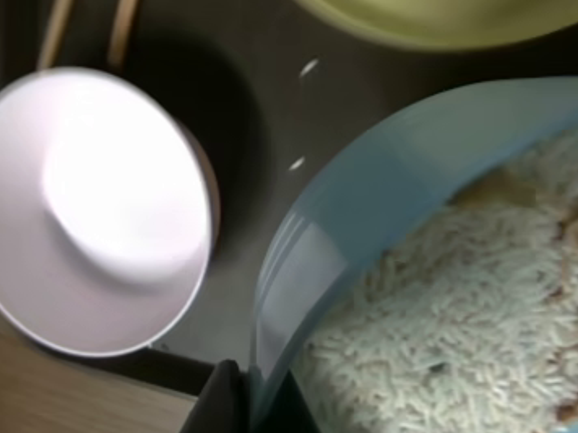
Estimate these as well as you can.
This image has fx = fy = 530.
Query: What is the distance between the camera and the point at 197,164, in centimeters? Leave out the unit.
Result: 20.0
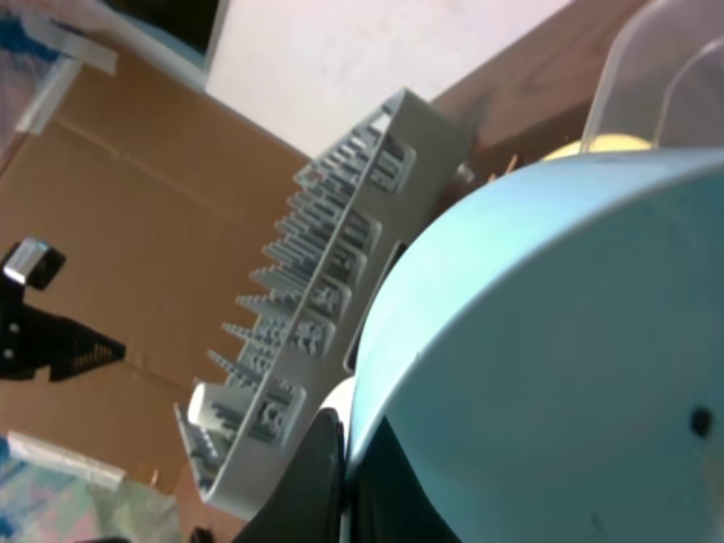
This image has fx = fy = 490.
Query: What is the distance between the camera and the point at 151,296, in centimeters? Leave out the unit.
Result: 102.5
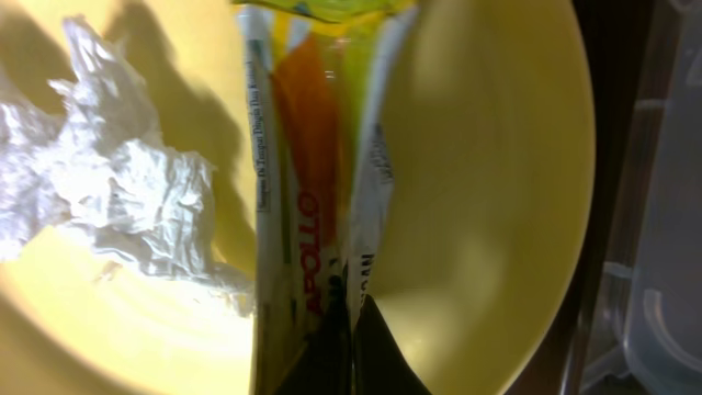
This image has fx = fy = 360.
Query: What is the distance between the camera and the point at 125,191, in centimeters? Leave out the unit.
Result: 8.5
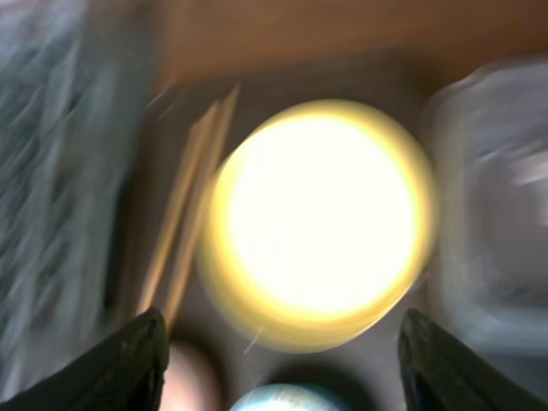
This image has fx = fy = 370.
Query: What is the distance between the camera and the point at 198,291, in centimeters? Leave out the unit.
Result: 35.6
